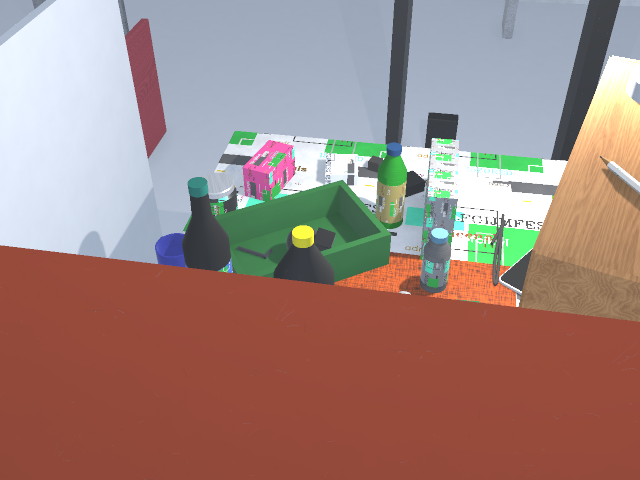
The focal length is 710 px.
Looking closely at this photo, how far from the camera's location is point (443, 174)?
1343 mm

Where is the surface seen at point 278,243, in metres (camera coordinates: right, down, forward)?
(-0.084, 0.007, 1.425)

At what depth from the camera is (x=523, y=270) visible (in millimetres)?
1352

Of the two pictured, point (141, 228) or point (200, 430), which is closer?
point (200, 430)

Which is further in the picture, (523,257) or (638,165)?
(523,257)

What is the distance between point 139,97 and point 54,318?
2399 mm

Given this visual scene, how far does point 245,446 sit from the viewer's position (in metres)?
0.675

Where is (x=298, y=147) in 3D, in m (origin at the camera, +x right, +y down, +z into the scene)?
(-0.052, -0.224, 1.711)

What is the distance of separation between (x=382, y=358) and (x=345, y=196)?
0.905m

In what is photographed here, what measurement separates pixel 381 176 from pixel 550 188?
0.431m

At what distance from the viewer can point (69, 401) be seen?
0.680 metres

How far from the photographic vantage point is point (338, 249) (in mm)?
1299

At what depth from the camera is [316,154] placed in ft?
5.533

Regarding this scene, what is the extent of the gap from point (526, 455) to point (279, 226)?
0.908m

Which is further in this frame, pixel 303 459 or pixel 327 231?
pixel 327 231

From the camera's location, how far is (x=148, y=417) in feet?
2.208

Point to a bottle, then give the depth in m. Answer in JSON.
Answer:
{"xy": [436, 262], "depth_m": 1.269}

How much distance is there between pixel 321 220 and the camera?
1482 mm
